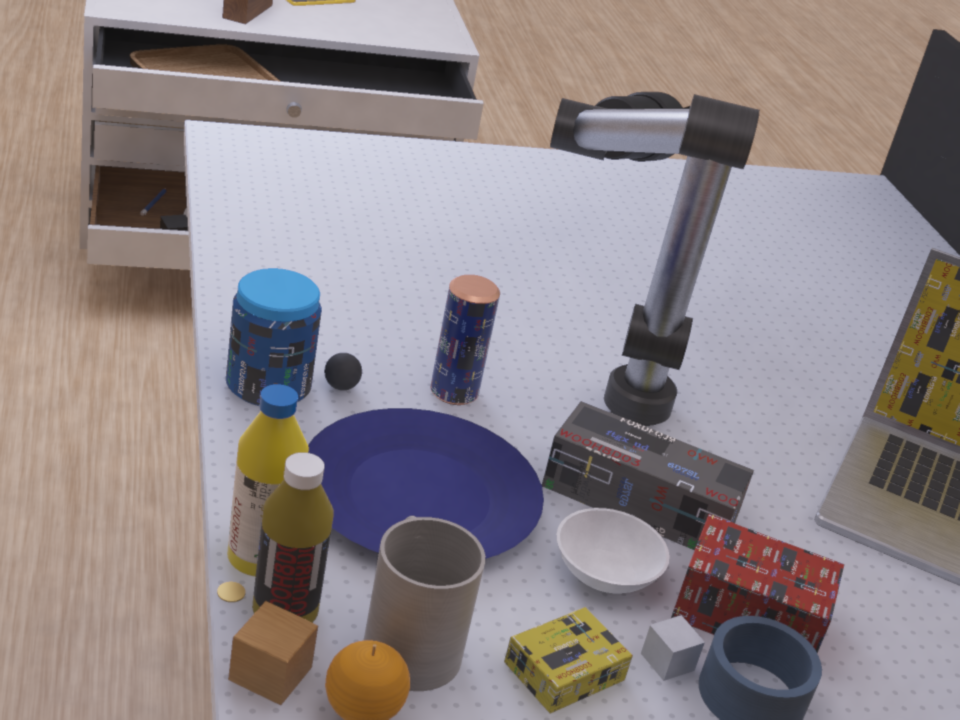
the box at column 567, row 659–the cube at column 272, row 653 distance - 24.2 cm.
the box at column 567, row 659_width - 8.8 cm.
depth at the box at column 567, row 659 - 113.0 cm.
